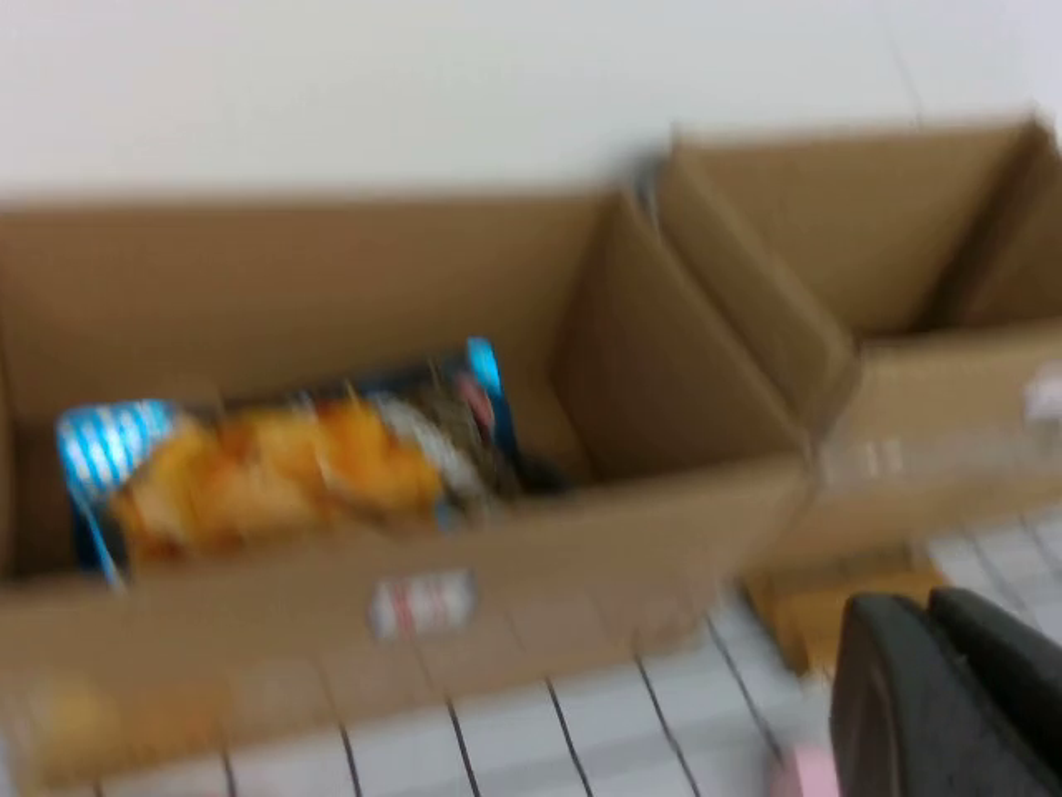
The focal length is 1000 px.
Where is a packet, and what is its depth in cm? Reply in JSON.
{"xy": [404, 452], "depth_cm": 48.5}
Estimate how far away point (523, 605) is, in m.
0.396
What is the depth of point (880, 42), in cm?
52.9
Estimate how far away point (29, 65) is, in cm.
39.8
